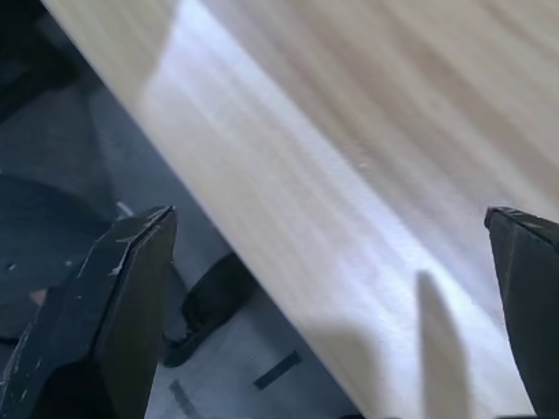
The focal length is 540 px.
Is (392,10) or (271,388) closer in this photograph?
(392,10)

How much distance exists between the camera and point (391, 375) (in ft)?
0.594

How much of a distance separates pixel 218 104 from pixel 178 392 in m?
0.602

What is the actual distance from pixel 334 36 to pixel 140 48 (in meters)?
0.082

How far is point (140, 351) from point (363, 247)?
11.0 cm

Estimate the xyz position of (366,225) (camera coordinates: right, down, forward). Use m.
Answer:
(0.032, 0.006, 0.196)

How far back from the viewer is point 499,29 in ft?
0.685

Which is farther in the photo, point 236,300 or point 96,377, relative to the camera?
point 236,300

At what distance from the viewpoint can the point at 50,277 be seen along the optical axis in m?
0.387

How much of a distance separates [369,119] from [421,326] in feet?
0.258

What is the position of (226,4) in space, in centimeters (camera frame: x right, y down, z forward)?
(-2.2, -8.8, 23.0)

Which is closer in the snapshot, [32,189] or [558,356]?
[558,356]

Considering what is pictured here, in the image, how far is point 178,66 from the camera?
22.4cm

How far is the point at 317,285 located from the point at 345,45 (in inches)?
3.82

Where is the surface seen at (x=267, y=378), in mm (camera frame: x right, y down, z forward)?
(-15, 223, 720)

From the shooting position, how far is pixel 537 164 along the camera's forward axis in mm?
193

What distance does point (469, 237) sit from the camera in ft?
0.622

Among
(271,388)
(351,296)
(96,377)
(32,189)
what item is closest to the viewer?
(96,377)

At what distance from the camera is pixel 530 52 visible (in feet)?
0.670

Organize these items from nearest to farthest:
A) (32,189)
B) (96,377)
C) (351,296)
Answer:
(96,377) → (351,296) → (32,189)

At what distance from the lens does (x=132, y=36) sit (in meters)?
0.232

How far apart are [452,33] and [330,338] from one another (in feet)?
0.419

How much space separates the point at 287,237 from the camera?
0.651 ft
